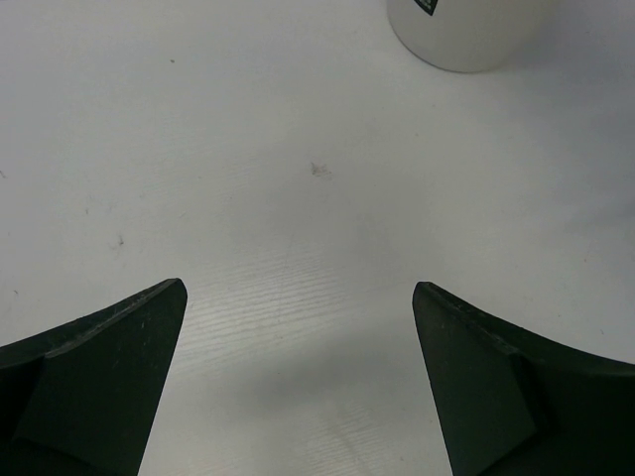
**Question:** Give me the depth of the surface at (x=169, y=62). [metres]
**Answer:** 0.39 metres

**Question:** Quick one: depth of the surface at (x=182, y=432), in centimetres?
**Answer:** 31 centimetres

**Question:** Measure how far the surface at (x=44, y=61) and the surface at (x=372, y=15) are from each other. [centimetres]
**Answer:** 34 centimetres

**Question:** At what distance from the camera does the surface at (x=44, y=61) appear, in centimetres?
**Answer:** 38 centimetres

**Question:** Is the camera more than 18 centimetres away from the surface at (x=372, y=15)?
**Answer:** yes

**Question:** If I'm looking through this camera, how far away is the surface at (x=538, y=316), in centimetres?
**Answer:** 35 centimetres

